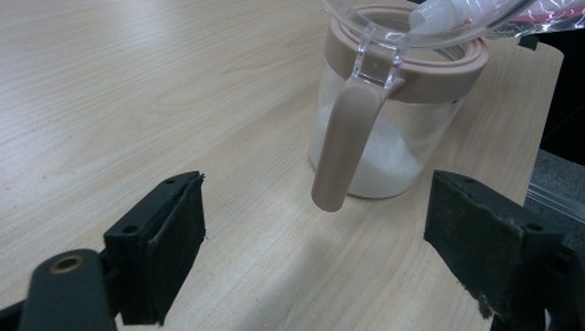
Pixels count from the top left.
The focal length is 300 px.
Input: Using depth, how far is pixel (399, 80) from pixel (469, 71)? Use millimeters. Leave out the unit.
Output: 32
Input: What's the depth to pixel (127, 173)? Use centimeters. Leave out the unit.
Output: 18.5
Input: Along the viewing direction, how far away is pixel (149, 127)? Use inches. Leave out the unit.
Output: 8.5
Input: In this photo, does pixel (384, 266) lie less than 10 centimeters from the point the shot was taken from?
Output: no
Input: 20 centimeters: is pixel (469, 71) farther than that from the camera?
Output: no
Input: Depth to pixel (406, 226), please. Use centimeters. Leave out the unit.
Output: 18.0
